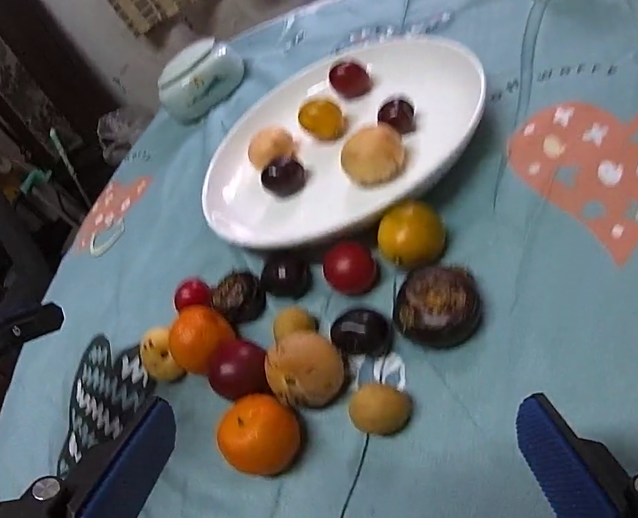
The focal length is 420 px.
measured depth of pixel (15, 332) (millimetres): 189
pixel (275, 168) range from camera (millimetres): 321
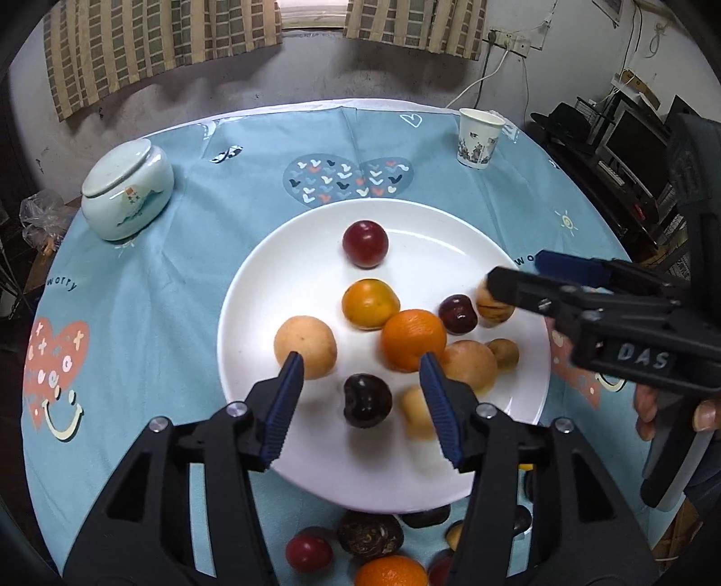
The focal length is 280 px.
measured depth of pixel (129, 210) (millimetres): 215
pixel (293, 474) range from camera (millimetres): 128
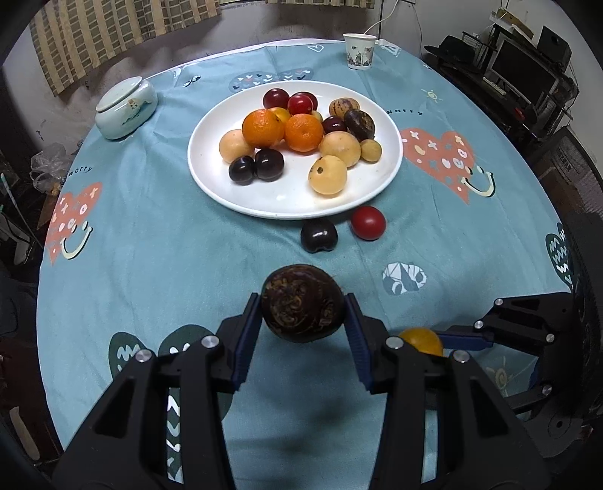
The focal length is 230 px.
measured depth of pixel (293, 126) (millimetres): 230
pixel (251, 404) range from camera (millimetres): 149
